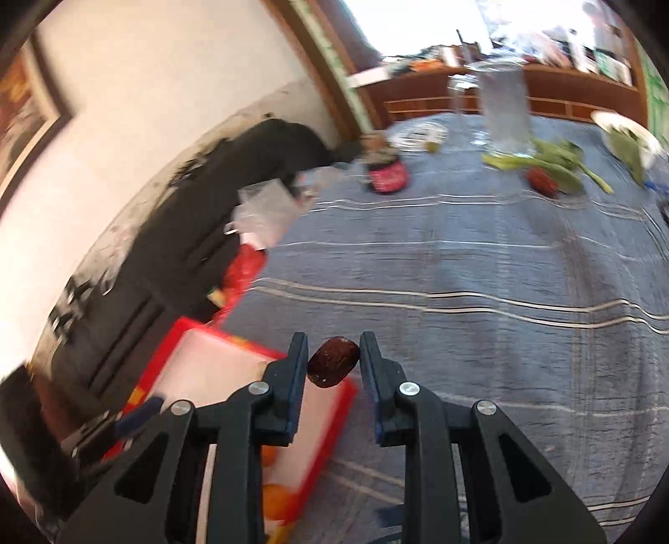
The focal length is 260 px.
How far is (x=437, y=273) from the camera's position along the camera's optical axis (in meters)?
0.231

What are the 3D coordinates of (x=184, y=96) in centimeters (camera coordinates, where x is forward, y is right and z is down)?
(88.7, -72.7, -89.5)

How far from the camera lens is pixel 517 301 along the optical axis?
0.566 ft

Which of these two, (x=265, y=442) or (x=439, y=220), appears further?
(x=439, y=220)

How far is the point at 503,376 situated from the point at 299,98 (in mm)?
1634

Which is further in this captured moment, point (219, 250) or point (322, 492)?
point (219, 250)

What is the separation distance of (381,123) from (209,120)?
0.862m

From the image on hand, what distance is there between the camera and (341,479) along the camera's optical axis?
0.144 m

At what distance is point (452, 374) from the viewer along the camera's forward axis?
0.166 metres

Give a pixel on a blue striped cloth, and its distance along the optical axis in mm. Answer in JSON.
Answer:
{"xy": [481, 268], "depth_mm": 210}

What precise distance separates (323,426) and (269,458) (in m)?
0.052

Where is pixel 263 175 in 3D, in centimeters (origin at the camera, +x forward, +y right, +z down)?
(105.5, -30.0, -44.9)

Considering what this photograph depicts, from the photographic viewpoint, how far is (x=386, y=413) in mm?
72

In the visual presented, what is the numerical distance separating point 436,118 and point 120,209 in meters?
1.285

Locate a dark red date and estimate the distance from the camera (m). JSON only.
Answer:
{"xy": [333, 362], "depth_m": 0.117}

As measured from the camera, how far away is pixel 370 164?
0.334 m

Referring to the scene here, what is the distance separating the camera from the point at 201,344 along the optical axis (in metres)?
0.296

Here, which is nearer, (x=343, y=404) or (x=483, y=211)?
(x=343, y=404)

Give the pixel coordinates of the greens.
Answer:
(560, 161)

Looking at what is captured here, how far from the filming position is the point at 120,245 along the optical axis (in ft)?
2.596
